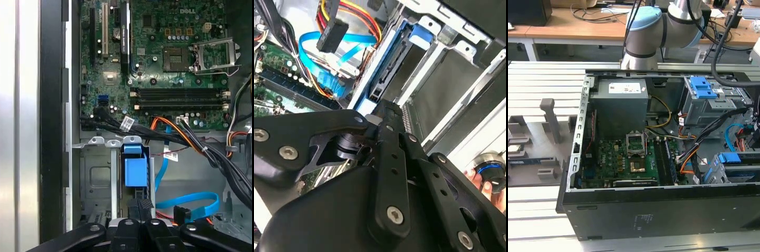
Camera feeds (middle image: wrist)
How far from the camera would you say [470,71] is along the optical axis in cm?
20.9

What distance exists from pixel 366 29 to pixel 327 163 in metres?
0.253

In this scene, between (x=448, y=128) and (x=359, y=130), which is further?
(x=448, y=128)

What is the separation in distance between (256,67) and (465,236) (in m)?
0.334

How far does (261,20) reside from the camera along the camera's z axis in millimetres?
256

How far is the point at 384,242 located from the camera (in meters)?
0.060

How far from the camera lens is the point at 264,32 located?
269 millimetres

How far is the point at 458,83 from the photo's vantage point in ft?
0.741

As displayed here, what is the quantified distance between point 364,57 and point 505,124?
29.8cm

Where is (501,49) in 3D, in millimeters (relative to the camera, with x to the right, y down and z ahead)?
(89, -56, 154)

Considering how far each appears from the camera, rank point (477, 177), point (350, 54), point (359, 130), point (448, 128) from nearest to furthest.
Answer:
point (359, 130) → point (448, 128) → point (350, 54) → point (477, 177)

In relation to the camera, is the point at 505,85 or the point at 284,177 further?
the point at 505,85

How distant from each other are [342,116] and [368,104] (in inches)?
3.46

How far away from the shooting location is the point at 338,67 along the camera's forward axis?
0.873 ft

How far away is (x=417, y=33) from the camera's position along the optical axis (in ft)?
0.519

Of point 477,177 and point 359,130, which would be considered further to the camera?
point 477,177

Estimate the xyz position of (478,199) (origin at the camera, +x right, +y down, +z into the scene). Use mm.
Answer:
(46, 34, 98)

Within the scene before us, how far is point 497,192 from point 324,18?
0.443m

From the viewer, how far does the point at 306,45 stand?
31.7cm

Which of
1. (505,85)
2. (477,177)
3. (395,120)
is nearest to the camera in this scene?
(395,120)

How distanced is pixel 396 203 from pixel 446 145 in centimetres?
14.1

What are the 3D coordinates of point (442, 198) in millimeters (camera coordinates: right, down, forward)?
(24, 28, 80)

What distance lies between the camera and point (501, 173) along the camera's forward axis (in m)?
0.405
